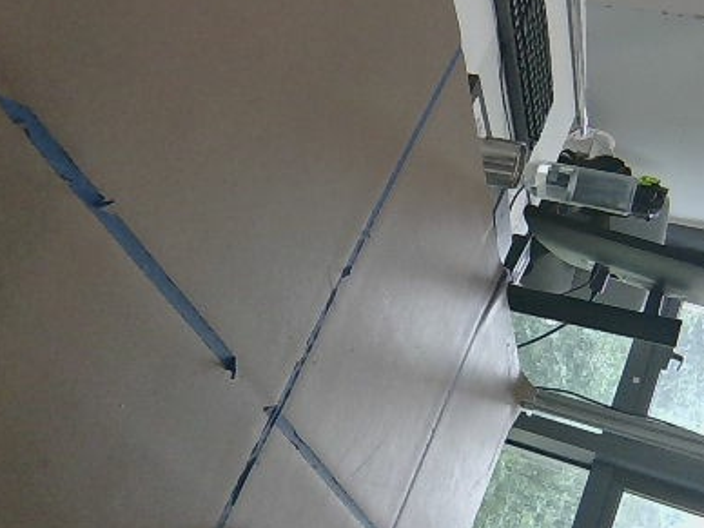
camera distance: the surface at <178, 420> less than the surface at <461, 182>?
yes
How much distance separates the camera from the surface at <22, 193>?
384 mm
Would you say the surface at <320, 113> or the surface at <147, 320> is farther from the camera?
the surface at <320, 113>
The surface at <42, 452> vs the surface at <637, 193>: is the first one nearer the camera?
yes
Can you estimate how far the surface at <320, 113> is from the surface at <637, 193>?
1033 mm
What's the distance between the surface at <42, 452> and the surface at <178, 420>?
114 mm
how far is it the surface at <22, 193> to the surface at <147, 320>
120 mm
